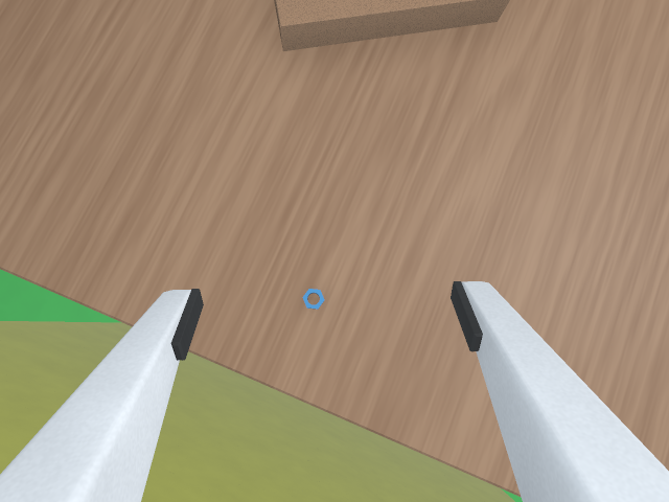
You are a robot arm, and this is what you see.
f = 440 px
| the nut forward distance from tips along the tool axis | 196 mm |
| point (211, 15) depth along approach from the jaw tips | 383 mm |
| the nut left/right of gripper | Left |
| point (211, 15) lateral side vs the fingertips | Left |
| point (28, 264) left-right offset relative to the gripper | Left 249 mm |
| fingertip-to-point (133, 38) lateral offset | Left 176 mm |
